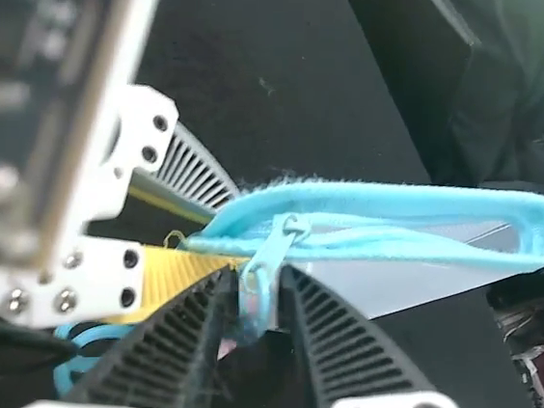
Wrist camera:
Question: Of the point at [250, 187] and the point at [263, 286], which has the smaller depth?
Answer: the point at [263, 286]

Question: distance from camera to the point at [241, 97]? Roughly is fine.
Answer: 41 centimetres

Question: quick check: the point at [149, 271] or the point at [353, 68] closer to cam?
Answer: the point at [149, 271]

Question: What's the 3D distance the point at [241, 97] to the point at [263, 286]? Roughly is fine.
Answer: 31 centimetres

